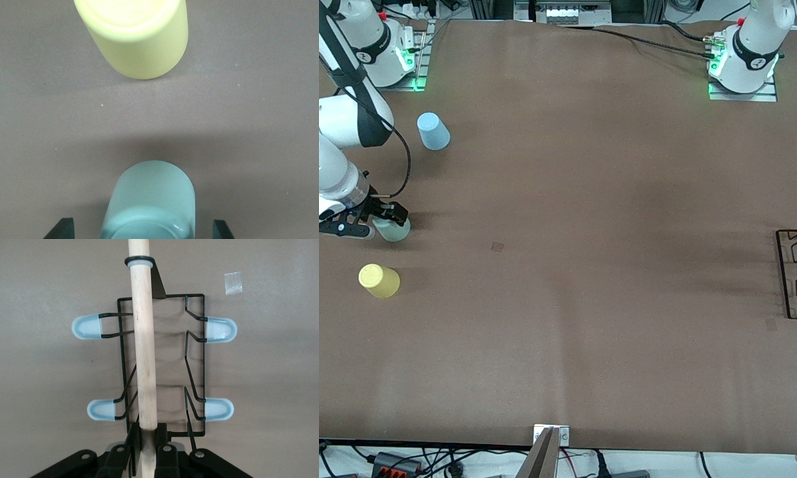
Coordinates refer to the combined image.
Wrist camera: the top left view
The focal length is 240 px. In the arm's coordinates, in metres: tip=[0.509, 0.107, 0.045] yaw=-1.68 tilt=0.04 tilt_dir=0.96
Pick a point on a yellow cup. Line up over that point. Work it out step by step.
Yellow cup: at (133, 33)
Going straight down, the gripper lands at: (145, 225)
Gap right in the image ≈ -0.001 m
Gap up in the image ≈ 0.119 m
Image right, in the arm's axes = (cos(yaw), sin(yaw)) = (cos(-1.68), sin(-1.68)) = (-0.109, -0.994)
Image up, in the arm's axes = (-sin(yaw), cos(yaw)) = (0.994, -0.109)
Move = gap right × image right + gap up × image up = -0.001 × (-0.109, -0.994) + 0.119 × (0.994, -0.109) = (0.118, -0.012) m
Target = tip + move = (0.509, 0.107) + (0.118, -0.012) = (0.627, 0.095) m
Distance to move = √(0.118² + (-0.012)²) = 0.119 m
Lined up before the move (within 0.02 m)? 0.119 ≥ 0.02, so no
